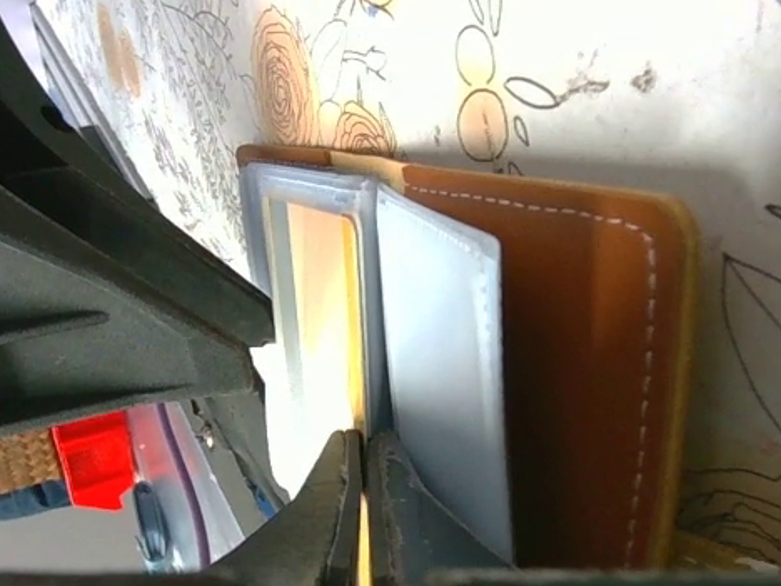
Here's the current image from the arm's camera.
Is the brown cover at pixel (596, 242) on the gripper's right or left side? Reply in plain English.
In this image, the brown cover at pixel (596, 242) sits on the gripper's right.
